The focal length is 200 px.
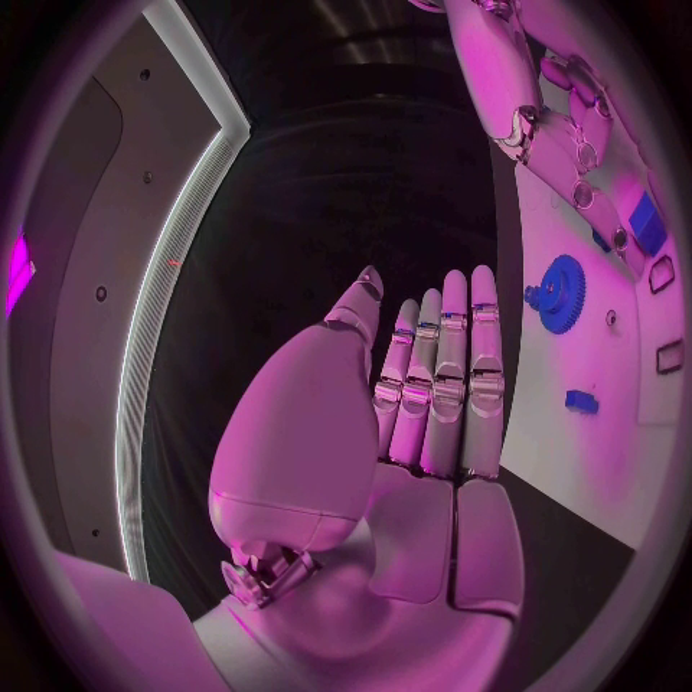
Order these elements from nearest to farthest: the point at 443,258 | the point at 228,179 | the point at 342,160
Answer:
the point at 443,258 < the point at 342,160 < the point at 228,179

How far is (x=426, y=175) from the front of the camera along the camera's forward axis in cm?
62.3

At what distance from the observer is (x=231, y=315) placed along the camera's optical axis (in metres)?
0.76

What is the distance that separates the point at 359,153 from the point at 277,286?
60.3cm

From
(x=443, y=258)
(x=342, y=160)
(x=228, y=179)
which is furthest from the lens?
(x=228, y=179)

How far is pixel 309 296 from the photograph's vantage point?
66.7cm

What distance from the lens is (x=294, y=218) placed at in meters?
0.76

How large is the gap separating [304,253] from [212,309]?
51.5 centimetres

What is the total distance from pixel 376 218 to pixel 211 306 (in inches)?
32.07

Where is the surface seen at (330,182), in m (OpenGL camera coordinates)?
(-0.079, 0.566, -0.740)

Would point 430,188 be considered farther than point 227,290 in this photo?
No

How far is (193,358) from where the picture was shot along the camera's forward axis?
0.79 m

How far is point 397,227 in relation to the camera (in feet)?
2.04

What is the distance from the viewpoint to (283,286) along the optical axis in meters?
0.71

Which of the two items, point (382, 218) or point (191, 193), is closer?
point (382, 218)

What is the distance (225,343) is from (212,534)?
695 millimetres

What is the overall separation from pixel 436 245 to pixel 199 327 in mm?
1069

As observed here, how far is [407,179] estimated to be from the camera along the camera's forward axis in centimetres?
64.2

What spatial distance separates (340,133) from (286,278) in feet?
2.31

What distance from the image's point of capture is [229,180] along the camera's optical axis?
3.358 ft

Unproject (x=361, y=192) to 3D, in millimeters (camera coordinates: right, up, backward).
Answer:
(47, 484, -687)

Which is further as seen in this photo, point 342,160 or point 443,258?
point 342,160

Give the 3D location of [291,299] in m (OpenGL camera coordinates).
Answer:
(-0.206, 0.135, -0.685)
